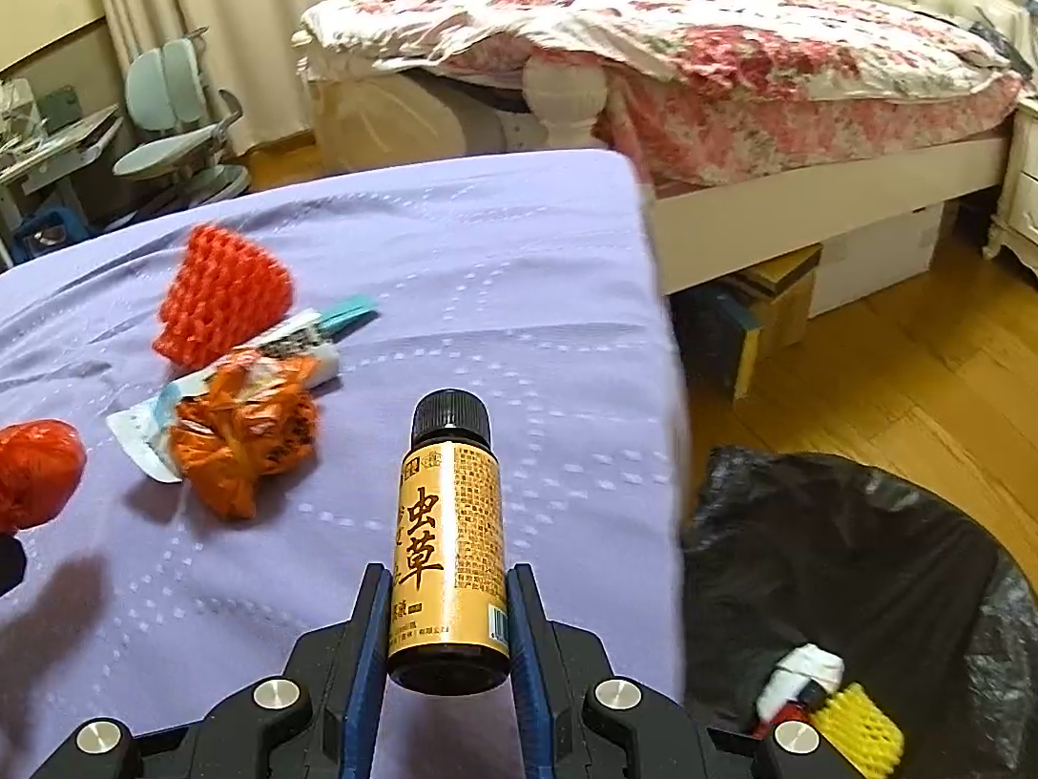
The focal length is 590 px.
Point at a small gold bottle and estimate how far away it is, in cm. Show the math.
Location: (449, 558)
Edge pixels: (394, 545), (503, 541)
Span in the image = sqrt((503 - 394)^2 + (545 - 541)^2) = 109 px
Actual span ≈ 2.2 cm
Distance = focal length * actual span / span in the image = 590 * 2.2 / 109 = 11.9 cm
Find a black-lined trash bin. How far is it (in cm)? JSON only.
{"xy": [860, 578], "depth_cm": 30.2}
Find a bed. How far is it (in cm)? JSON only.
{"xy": [688, 52], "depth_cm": 57.0}
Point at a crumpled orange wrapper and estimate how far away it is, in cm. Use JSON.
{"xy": [244, 439], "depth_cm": 19.1}
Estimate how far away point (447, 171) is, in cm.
39.9
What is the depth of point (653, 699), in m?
0.075
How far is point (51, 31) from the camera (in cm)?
174.3
